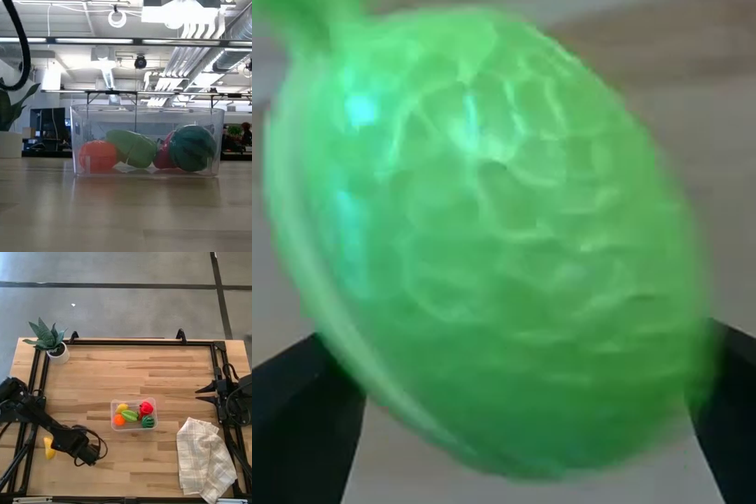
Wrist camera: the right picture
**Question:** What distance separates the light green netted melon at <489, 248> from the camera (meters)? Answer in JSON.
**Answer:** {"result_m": 0.073}

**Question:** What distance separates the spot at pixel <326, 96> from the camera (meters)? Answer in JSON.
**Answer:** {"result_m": 0.075}

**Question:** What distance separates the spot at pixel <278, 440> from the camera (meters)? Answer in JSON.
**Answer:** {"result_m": 0.066}

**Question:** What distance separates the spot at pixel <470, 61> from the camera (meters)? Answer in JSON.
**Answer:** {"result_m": 0.075}

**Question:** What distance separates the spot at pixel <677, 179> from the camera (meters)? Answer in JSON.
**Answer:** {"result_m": 0.107}

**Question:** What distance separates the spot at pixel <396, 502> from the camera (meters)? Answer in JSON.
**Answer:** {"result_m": 0.144}

